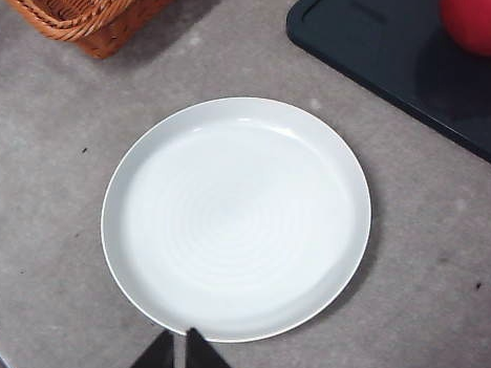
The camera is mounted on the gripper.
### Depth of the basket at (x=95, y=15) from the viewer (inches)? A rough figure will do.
14in.

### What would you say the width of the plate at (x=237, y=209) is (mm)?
185mm.

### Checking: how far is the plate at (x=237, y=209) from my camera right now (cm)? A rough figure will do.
34cm.

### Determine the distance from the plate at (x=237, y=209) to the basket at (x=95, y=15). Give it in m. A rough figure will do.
0.19m.

